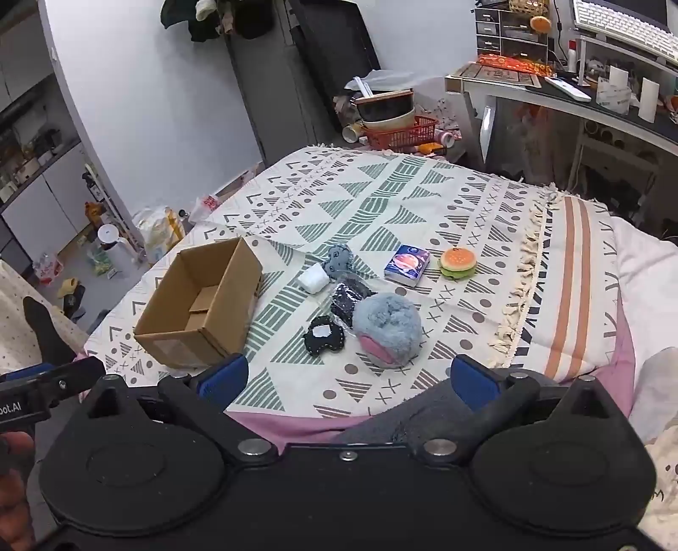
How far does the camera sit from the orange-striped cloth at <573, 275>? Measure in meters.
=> Estimated at 0.410 m.
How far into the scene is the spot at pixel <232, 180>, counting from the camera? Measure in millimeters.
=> About 1720 mm from the camera.
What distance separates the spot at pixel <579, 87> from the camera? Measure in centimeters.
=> Looks like 48.8 cm.
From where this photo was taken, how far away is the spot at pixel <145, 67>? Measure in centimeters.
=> Around 101.6 cm.
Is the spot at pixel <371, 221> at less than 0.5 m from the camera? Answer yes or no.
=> no
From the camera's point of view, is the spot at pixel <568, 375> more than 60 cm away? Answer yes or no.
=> no
